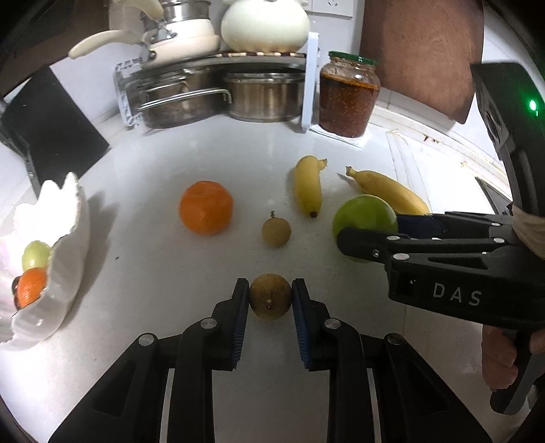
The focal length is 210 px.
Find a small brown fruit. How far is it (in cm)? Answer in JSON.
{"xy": [269, 289], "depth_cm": 11.1}
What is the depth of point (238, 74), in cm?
27.3
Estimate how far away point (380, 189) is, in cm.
19.4
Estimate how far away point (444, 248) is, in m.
0.071
